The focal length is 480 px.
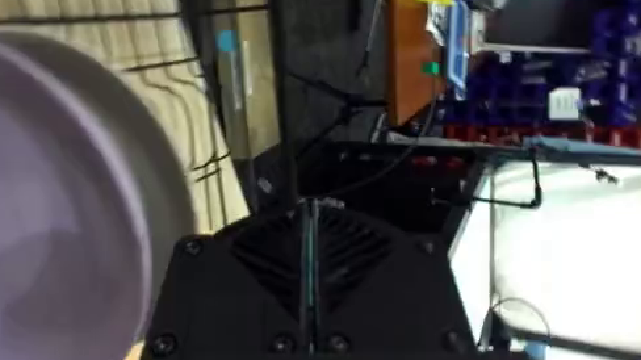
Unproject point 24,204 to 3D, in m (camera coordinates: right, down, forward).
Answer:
(-0.139, 0.011, 0.222)

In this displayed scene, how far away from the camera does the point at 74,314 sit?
23.5 centimetres

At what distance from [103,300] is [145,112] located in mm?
93

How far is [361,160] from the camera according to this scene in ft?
11.18

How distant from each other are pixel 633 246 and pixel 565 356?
86.0cm

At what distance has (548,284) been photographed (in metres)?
3.15

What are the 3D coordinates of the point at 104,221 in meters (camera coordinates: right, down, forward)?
(-0.095, 0.018, 0.208)

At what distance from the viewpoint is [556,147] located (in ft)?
9.18

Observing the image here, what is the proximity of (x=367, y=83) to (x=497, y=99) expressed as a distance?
1260 millimetres

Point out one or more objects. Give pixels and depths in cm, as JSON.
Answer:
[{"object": "rack", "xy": [209, 104], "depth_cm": 46.1}]

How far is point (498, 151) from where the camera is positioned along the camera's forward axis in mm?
3029

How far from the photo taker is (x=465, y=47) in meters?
2.40

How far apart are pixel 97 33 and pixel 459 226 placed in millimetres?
2169

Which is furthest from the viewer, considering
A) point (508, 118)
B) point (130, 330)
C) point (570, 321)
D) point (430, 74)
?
point (508, 118)

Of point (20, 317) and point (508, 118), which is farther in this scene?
point (508, 118)

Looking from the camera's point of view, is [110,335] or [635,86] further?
[635,86]

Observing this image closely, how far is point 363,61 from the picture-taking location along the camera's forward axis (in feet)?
14.76

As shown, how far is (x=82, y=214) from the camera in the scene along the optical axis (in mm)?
215
